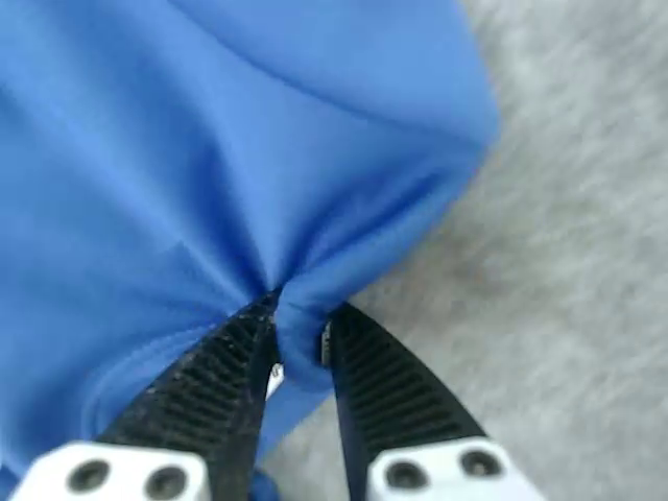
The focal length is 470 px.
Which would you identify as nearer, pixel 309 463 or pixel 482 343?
pixel 482 343

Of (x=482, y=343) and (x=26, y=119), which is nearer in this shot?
(x=26, y=119)

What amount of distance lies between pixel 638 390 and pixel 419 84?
0.11 metres

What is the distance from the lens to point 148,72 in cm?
8.9

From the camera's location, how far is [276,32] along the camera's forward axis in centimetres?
8.2

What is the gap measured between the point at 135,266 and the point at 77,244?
0.01m

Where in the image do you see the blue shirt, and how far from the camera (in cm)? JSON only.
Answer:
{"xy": [209, 157], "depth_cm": 9.9}

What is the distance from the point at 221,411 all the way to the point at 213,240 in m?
0.04

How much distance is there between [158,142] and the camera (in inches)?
3.83

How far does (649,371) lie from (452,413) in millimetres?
77

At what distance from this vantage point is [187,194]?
0.342ft

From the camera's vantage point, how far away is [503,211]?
0.10 metres

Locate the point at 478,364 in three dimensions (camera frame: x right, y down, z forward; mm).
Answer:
(41, 33, 131)

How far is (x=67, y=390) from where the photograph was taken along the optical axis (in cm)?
14.1

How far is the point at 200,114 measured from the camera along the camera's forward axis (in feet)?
0.31

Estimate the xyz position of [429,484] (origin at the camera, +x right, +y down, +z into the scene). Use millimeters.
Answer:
(15, 36, 71)

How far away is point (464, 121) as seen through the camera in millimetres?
89
